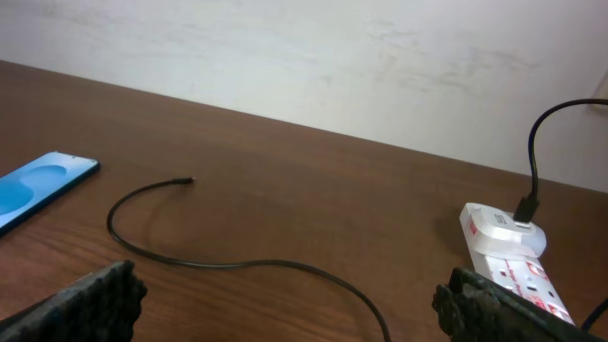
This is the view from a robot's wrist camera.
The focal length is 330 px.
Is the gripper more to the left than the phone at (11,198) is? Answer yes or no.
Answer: no
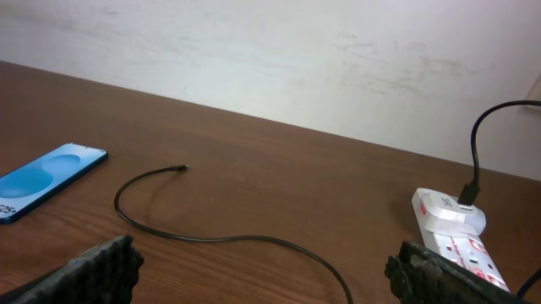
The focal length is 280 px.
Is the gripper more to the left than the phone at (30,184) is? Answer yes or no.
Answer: no
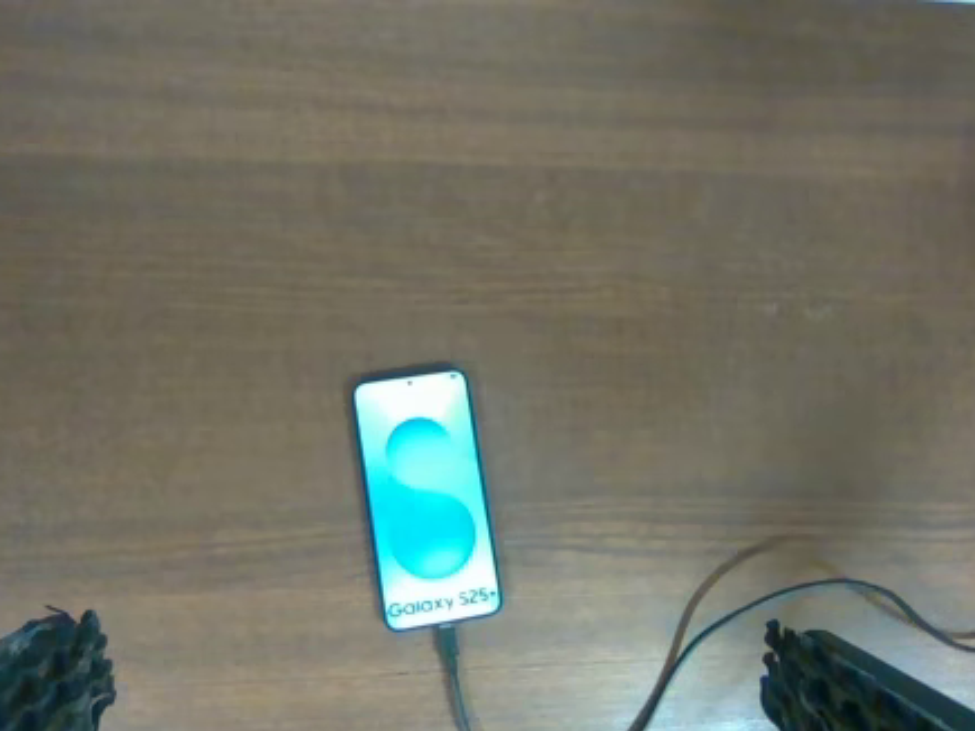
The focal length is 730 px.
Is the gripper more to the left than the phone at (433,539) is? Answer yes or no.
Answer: no
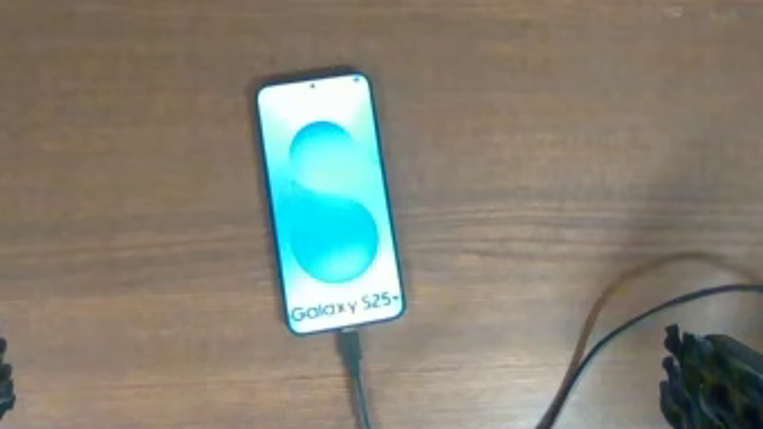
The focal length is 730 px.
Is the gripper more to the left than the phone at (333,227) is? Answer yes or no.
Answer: no
